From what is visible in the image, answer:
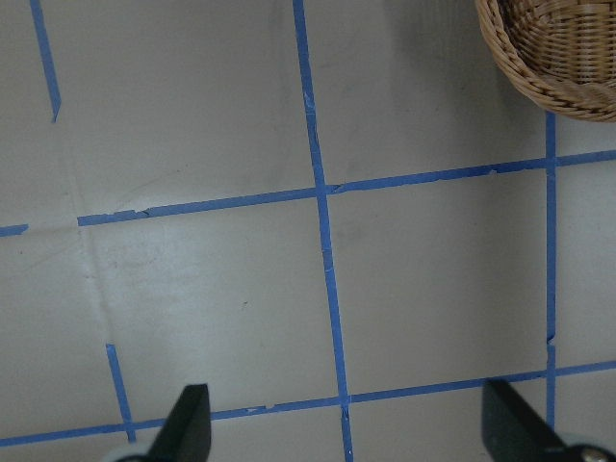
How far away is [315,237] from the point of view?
18.30 inches

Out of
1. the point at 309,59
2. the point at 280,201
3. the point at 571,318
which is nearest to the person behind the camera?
the point at 309,59

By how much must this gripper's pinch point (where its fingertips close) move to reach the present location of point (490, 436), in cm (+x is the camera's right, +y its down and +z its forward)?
(4.4, 0.6, -2.1)

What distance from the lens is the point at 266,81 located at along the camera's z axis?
1.411 feet

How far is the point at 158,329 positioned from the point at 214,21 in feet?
1.041

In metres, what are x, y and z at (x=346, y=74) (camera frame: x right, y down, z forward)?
(0.035, -0.151, 0.431)

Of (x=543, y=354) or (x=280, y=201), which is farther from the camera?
(x=543, y=354)

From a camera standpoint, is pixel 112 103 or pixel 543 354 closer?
pixel 112 103

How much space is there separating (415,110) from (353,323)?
0.232 meters

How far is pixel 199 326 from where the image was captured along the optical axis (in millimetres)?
483

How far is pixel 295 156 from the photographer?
0.446 metres

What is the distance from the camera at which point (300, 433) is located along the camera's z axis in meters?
0.515

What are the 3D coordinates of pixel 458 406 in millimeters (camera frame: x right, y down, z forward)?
(171, 202, 514)

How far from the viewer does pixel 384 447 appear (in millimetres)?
522

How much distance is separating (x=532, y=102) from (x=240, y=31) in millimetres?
293

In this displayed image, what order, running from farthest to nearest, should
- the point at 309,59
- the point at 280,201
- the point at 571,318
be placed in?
1. the point at 571,318
2. the point at 280,201
3. the point at 309,59

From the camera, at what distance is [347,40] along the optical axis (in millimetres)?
424

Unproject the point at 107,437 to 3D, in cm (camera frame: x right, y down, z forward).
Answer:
(-23.1, 23.6, 50.9)

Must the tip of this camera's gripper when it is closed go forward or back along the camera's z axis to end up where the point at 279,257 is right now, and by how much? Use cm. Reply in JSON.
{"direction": "forward", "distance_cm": 30.8}

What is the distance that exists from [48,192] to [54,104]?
8.7 centimetres

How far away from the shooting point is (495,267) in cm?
47.8

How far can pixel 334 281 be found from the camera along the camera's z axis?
0.476m

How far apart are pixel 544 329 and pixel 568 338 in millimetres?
31

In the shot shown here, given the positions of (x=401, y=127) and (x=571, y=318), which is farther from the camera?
(x=571, y=318)

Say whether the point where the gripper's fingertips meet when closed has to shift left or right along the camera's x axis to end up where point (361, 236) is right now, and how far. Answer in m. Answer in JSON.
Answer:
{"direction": "right", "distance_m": 0.042}

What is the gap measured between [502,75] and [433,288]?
22.5cm

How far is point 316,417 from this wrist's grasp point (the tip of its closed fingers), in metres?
0.383
